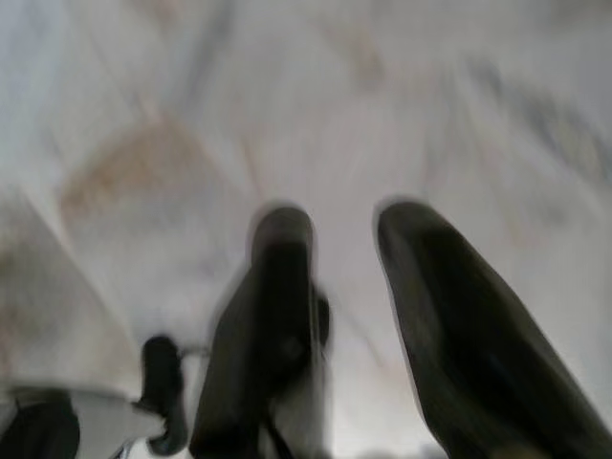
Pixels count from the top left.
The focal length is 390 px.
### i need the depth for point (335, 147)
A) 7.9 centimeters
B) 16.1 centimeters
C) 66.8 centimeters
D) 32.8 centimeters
C) 66.8 centimeters

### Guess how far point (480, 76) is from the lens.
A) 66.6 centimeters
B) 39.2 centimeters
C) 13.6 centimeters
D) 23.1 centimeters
A) 66.6 centimeters

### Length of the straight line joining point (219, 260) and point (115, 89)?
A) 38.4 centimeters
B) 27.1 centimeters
A) 38.4 centimeters

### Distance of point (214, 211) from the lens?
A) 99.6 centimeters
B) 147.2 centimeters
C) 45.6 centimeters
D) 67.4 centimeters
D) 67.4 centimeters

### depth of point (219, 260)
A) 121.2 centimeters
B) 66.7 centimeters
B) 66.7 centimeters

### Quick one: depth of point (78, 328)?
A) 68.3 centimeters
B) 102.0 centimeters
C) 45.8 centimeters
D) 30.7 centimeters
A) 68.3 centimeters

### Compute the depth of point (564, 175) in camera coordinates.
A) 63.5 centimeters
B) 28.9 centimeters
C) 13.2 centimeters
A) 63.5 centimeters

